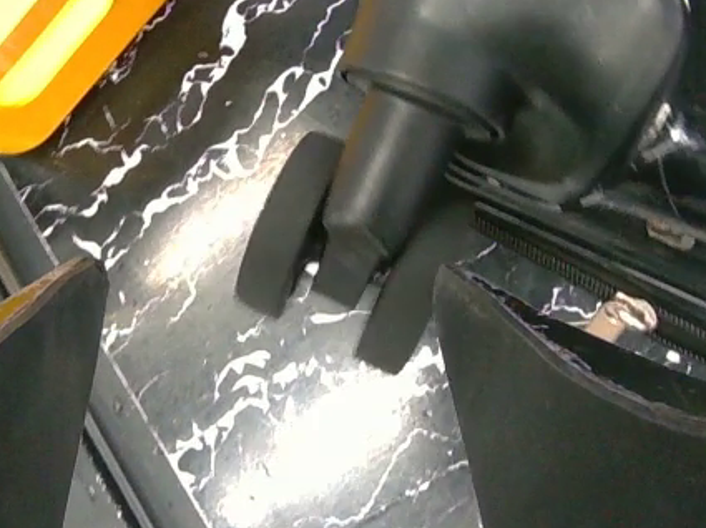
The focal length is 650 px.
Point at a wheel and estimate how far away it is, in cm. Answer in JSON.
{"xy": [286, 236], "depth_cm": 16.4}
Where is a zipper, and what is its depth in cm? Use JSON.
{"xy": [673, 331], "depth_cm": 21.0}
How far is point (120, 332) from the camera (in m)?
0.392
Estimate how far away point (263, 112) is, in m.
0.380
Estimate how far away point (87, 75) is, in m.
0.384
